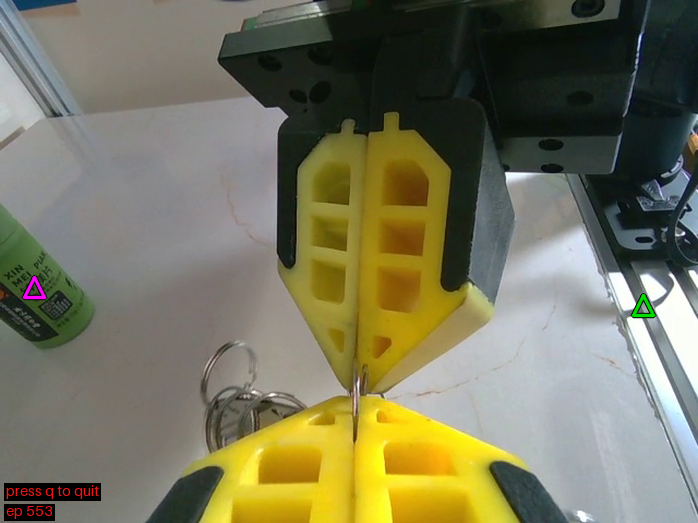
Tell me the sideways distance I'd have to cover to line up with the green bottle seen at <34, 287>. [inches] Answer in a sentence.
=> The TCP must translate sideways to align with the green bottle seen at <34, 287>, by 8.5in left.
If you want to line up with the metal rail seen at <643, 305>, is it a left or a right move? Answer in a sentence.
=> To bring the tool in line with the metal rail seen at <643, 305>, nudge it right.
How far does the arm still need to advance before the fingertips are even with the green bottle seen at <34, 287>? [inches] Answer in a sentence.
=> Along the gripper's pointing direction, the green bottle seen at <34, 287> lies ahead of the fingertips by 7.0in.
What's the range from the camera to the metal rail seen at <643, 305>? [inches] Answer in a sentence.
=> From the viewpoint of this photo, the metal rail seen at <643, 305> is 10.5in away.
